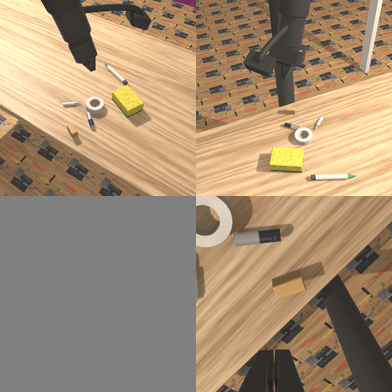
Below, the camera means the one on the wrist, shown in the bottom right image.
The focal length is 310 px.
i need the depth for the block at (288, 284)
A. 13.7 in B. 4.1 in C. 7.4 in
A
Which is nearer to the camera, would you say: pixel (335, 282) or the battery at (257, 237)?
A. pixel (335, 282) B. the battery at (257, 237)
B
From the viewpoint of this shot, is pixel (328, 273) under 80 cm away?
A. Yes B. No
A
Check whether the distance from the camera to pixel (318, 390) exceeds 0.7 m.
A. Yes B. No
A
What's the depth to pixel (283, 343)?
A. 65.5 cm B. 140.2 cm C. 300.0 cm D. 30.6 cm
B
